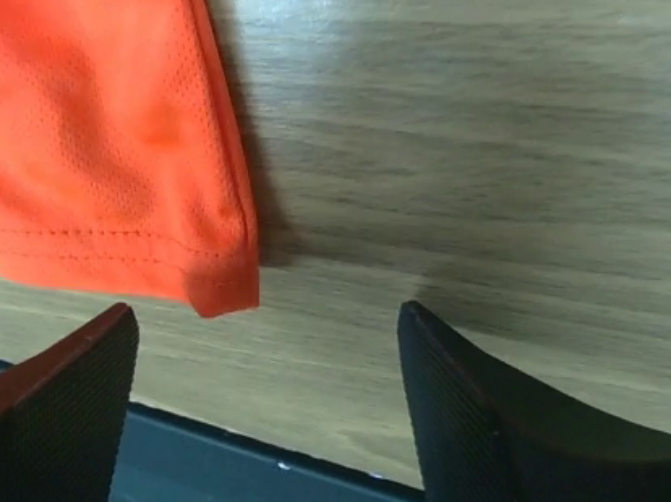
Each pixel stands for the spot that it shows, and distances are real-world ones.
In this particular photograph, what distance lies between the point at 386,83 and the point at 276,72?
0.023m

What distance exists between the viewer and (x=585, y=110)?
0.113 meters

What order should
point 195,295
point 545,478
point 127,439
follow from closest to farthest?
point 545,478
point 195,295
point 127,439

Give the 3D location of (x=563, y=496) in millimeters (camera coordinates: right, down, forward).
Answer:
(21, 23, 61)

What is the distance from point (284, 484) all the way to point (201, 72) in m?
0.155

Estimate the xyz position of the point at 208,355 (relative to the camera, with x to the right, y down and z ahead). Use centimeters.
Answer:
(-4.0, 3.3, 19.8)

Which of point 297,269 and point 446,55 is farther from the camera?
point 297,269

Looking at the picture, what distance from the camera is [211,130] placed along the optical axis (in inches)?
5.38

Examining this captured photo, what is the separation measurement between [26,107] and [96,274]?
51 millimetres

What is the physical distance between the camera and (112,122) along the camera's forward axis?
147mm

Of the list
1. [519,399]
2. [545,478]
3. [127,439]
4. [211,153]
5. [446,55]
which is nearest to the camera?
[545,478]

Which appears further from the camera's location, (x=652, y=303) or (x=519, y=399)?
(x=652, y=303)

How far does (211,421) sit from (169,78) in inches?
5.17

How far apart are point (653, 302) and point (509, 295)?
0.028m

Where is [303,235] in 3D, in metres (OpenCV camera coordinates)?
(-0.008, -0.004, 0.154)

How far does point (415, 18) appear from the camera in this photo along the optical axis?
0.113 m

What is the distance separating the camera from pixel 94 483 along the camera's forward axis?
0.115 meters

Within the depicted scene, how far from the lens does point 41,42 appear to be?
0.140 metres

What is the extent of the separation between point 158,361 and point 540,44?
0.512 ft

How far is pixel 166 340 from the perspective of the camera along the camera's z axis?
202 millimetres

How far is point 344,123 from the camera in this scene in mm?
131

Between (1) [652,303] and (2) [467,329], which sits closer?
(1) [652,303]

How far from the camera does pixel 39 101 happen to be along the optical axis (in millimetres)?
145
